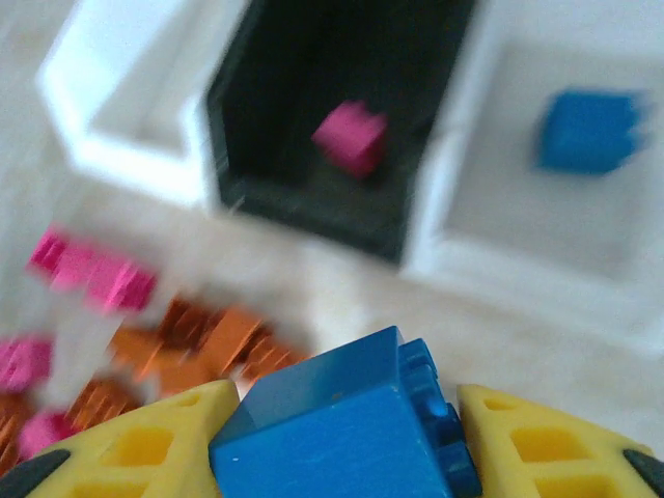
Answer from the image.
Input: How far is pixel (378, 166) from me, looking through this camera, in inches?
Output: 10.3 inches
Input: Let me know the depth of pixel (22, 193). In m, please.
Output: 0.335 metres
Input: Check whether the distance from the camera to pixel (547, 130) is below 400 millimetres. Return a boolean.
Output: True
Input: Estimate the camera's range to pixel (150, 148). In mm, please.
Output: 312 millimetres
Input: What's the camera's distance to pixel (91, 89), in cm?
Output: 27.2 centimetres
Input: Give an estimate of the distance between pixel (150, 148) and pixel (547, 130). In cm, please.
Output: 27.2 centimetres
